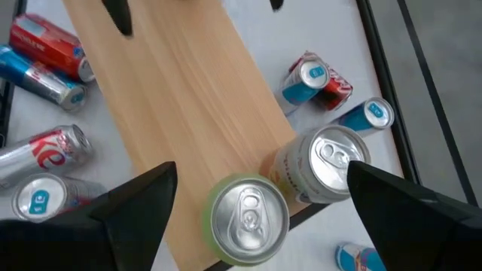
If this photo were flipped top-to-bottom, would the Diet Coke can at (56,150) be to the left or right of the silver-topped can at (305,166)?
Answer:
left
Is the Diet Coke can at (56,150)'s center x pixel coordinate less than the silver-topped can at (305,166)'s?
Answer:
yes
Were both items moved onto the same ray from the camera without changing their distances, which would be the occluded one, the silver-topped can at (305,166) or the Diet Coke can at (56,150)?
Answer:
the Diet Coke can
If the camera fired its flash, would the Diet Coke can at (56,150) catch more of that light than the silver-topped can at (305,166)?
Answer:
no
